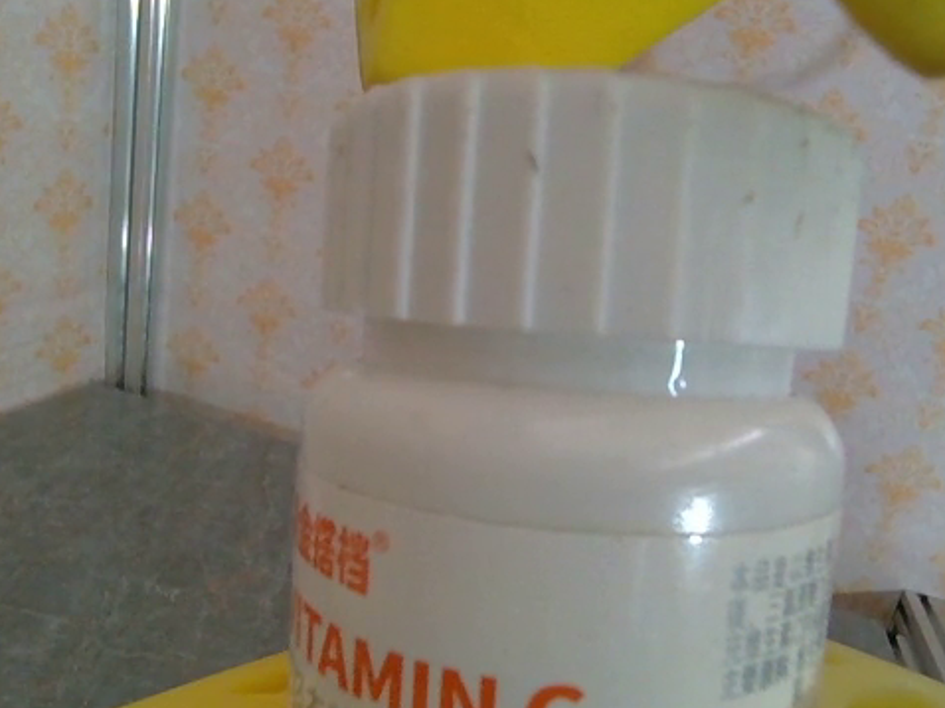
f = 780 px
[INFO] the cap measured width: 0.6 in
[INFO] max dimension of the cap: 1.5 in
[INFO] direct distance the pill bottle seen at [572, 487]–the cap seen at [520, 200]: 0.7 in
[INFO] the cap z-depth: 1.8 in
